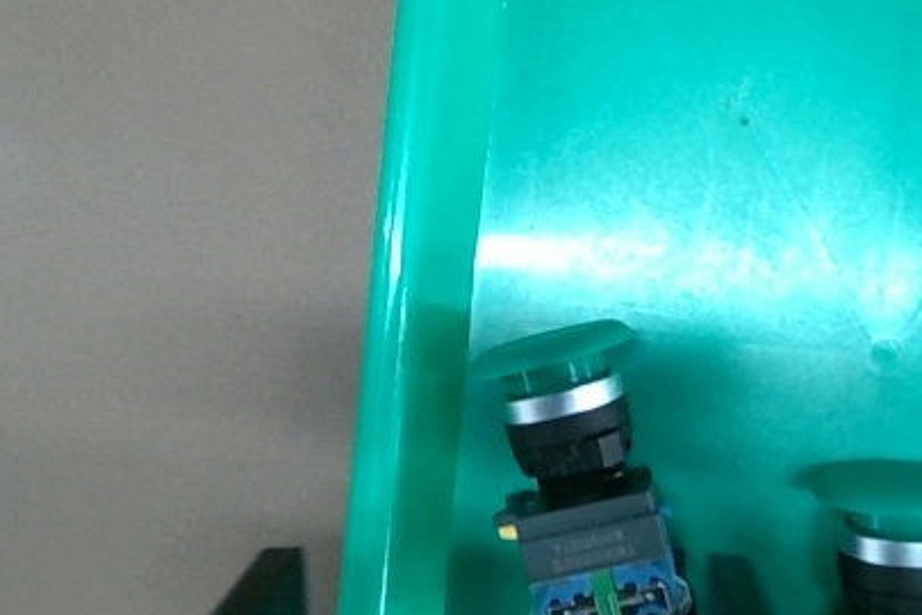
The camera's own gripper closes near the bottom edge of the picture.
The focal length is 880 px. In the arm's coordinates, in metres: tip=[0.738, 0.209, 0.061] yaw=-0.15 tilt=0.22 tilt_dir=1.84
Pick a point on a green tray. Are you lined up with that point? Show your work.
Green tray: at (845, 55)
Spot straight below the gripper: (536, 547)
Gap right in the picture: about 0.079 m
Gap up in the picture: about 0.118 m
Picture right, in the arm's axes = (cos(yaw), sin(yaw)) = (cos(-0.15), sin(-0.15)) = (0.989, -0.149)
Picture up, in the arm's axes = (-sin(yaw), cos(yaw)) = (0.149, 0.989)
Move = gap right * picture right + gap up * picture up = 0.079 * (0.989, -0.149) + 0.118 * (0.149, 0.989) = (0.096, 0.105) m
Target = tip + move = (0.738, 0.209) + (0.096, 0.105) = (0.834, 0.314) m
Distance to move = sqrt(0.096^2 + 0.105^2) = 0.142 m
Lined up (within 0.02 m)? 0.142 >= 0.02, so no
